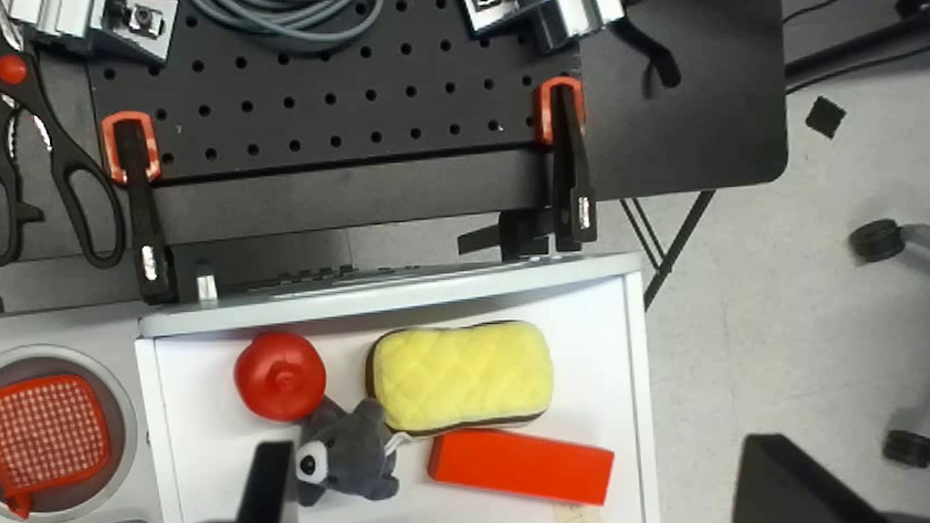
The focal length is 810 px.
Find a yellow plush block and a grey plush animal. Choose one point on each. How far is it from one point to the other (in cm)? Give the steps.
Yellow plush block: at (450, 376), depth ≈ 35.9 cm
Grey plush animal: at (347, 440), depth ≈ 35.3 cm
Gap across the image ≈ 5.3 cm
Depth gap = 35.9 - 35.3 = 0.6 cm
Distance = √(gap across the image² + depth gap²) = √(5.3² + 0.6²) = 5.3 cm
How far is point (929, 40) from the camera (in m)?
0.687
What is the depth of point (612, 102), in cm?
54.8
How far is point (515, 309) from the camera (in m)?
0.412
